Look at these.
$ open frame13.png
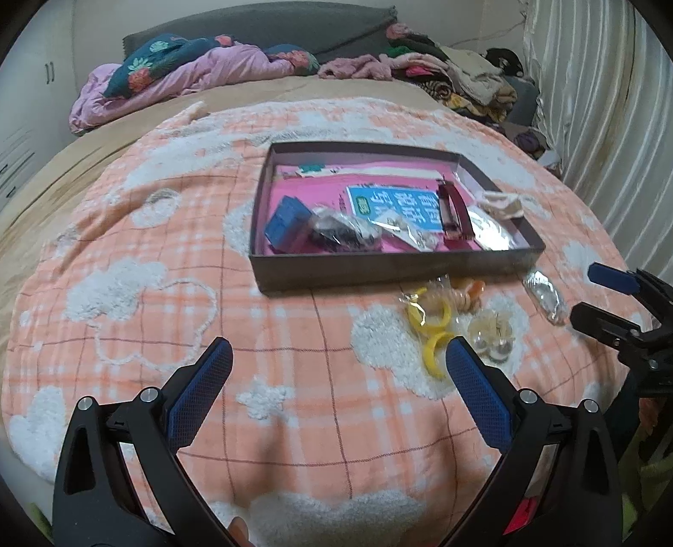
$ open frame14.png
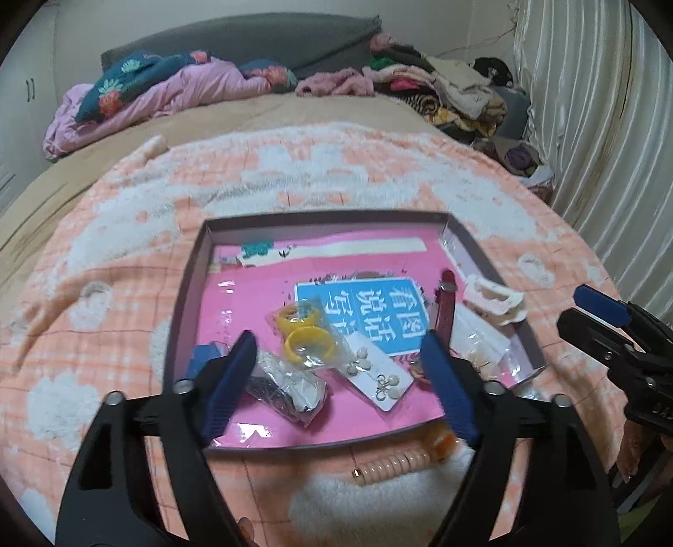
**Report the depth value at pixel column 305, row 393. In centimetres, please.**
15.7 cm

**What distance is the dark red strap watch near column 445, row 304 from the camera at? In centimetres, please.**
19.5 cm

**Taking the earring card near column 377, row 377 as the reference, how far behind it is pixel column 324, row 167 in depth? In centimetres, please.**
27.5 cm

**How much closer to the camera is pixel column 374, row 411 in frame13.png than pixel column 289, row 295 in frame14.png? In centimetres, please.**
8.4 cm

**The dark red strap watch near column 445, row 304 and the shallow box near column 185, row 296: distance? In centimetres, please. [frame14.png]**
21.7 cm

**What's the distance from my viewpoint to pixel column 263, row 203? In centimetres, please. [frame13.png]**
26.5 cm

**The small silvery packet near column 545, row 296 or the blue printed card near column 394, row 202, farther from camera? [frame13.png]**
the blue printed card

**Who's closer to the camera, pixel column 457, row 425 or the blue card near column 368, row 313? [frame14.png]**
pixel column 457, row 425

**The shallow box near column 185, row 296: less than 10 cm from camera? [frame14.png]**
no

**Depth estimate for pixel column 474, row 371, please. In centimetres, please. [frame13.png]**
8.3 cm

